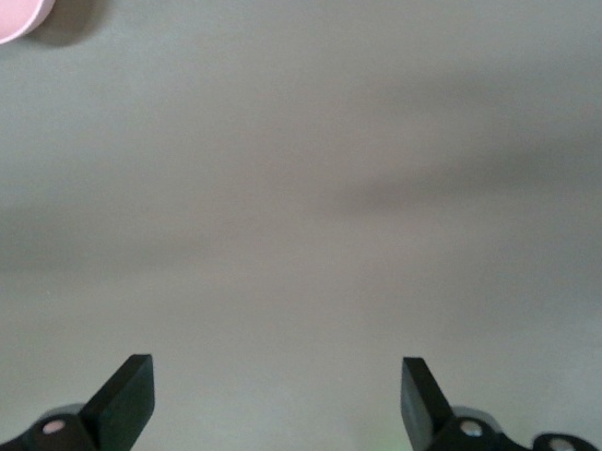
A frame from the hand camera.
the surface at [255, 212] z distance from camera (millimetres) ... 458
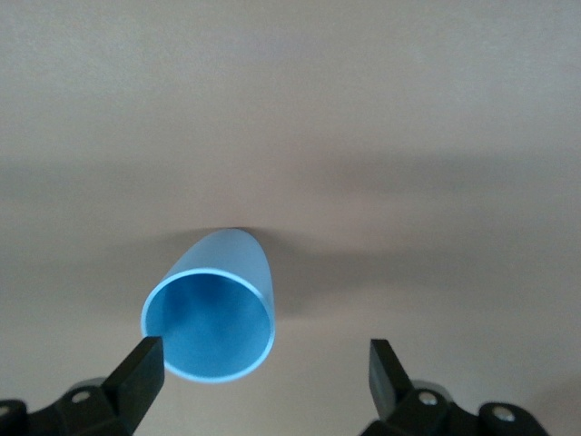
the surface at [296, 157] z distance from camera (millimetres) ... 280
